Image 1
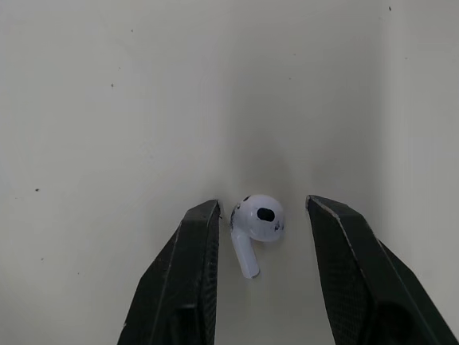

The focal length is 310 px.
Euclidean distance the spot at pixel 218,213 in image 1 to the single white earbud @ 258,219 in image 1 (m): 0.013
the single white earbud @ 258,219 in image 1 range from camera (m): 0.096
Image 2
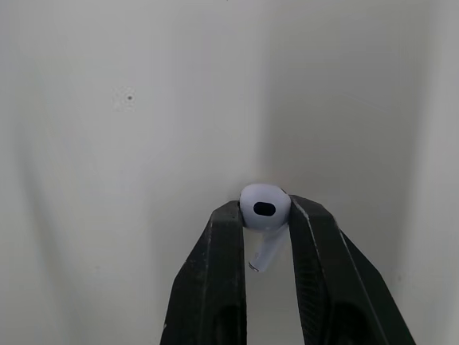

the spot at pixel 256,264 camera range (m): 0.100
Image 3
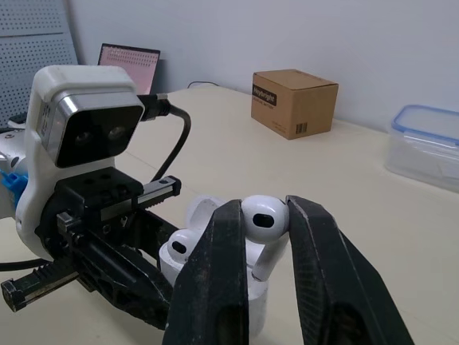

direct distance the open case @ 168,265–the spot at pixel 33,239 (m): 0.089
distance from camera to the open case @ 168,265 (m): 0.137
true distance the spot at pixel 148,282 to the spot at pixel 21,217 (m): 0.086
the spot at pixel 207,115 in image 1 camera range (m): 0.100
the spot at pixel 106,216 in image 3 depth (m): 0.163
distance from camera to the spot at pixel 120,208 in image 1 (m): 0.101
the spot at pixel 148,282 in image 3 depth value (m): 0.131
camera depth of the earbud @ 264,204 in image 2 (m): 0.091
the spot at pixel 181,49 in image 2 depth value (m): 0.089
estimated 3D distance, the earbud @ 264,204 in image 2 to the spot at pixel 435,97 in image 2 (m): 0.061
